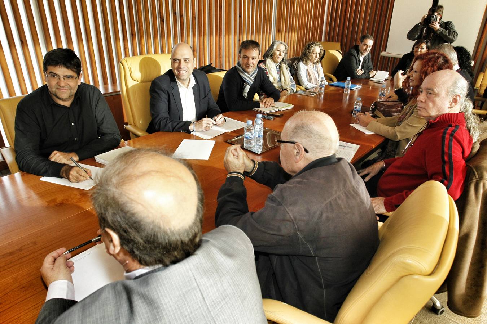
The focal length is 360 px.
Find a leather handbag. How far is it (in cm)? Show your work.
Location: (386, 108)
Edges: (370, 109), (403, 107)
Apparent size = √((403 − 370)² + (109 − 107)²) = 33 px
Actual size ≈ 24.1 cm
Distance from the camera = focal length × actual size / apparent size = 360 × 24.1 / 33 = 262.9 cm
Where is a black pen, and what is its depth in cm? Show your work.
Location: (84, 244)
Edges: (63, 253), (101, 236)
Apparent size = √((101 − 63)² + (253 − 236)²) = 42 px
Actual size ≈ 13.9 cm
Distance from the camera = focal length × actual size / apparent size = 360 × 13.9 / 42 = 119.1 cm
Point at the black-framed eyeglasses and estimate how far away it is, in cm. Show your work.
Location: (289, 142)
Edges: (275, 140), (308, 151)
Apparent size = √((308 − 275)² + (151 − 140)²) = 35 px
Actual size ≈ 13.7 cm
Distance from the camera = focal length × actual size / apparent size = 360 × 13.7 / 35 = 140.9 cm
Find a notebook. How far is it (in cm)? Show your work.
Location: (275, 108)
Edges: (253, 109), (293, 106)
Apparent size = √((293 − 253)² + (109 − 106)²) = 40 px
Actual size ≈ 28.5 cm
Distance from the camera = focal length × actual size / apparent size = 360 × 28.5 / 40 = 256.5 cm
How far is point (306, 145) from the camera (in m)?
1.314
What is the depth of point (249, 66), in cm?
270.9
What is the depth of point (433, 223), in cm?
105.9
